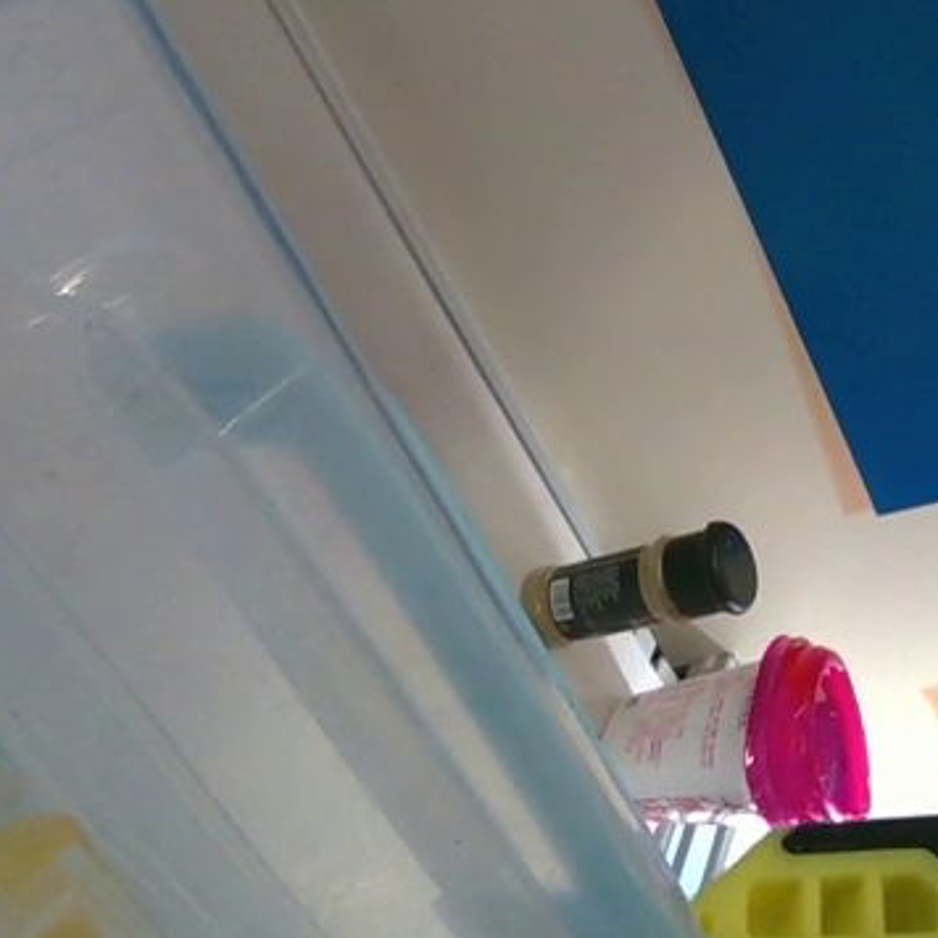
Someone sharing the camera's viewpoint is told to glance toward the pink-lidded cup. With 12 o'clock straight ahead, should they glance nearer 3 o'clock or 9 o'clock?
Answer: 3 o'clock
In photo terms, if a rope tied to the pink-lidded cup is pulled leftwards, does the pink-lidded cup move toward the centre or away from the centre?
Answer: toward the centre
